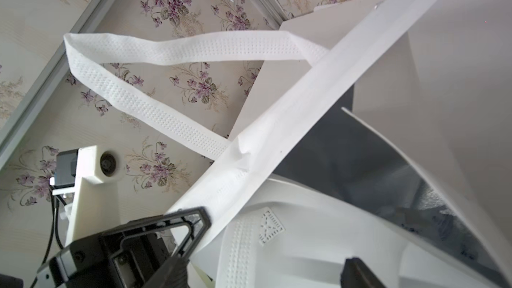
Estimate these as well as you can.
(1) How much does the wrist need to advance for the fingertips to be even with the white strap @ column 94, row 49 in inches? Answer in JSON.
Solution: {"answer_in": 3.6}
(2) On which side, left or right, of the fingers is the white strap @ column 94, row 49? Answer in JSON.
Solution: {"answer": "left"}
(3) Gripper-frame vertical error to the white strap @ column 94, row 49 in inches? Answer in JSON. Count down as positive.
Solution: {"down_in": -2.5}
